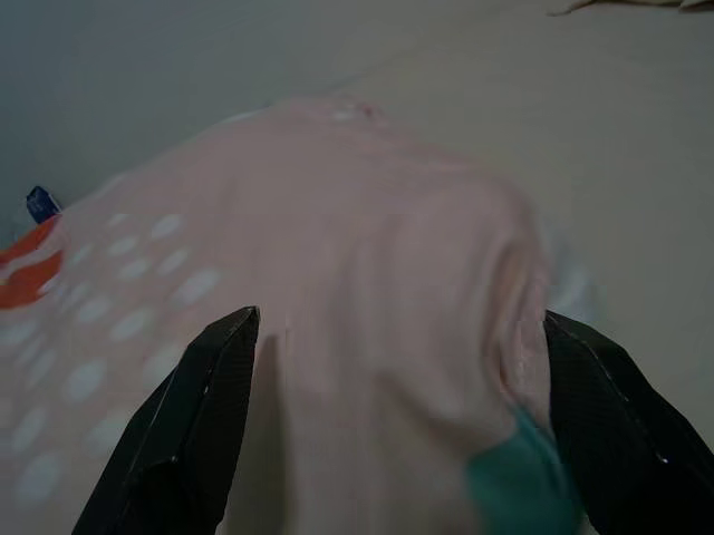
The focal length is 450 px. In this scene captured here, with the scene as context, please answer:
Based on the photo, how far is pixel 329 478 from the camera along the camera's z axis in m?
0.10

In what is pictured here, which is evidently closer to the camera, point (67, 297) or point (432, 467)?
point (432, 467)

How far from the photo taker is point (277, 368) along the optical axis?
118mm

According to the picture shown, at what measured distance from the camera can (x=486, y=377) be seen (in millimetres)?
97

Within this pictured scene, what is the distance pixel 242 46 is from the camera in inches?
33.94

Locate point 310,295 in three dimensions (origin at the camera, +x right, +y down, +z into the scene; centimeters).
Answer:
(-1.3, 0.9, 12.8)

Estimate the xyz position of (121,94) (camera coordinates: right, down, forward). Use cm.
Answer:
(-46.3, -33.3, 88.5)

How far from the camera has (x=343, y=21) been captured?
2.803 ft

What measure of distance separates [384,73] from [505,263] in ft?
2.72

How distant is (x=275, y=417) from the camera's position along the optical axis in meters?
0.11

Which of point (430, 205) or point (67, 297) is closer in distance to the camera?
point (430, 205)

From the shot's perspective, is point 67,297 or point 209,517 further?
point 67,297

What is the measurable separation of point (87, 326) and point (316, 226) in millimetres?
82

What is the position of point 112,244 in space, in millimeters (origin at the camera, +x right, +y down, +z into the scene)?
(-101, -8, 186)

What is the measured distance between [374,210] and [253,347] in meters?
0.06

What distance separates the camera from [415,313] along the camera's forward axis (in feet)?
0.35

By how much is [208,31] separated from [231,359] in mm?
918

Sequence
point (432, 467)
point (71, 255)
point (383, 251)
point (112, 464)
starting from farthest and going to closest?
point (71, 255)
point (383, 251)
point (432, 467)
point (112, 464)

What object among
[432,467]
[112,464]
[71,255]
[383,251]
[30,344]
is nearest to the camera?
[112,464]

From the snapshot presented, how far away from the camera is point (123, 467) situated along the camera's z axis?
6.8 cm

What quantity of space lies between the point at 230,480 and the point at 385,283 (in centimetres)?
5.6

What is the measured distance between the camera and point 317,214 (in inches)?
6.23

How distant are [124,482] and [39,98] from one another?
1.05 m
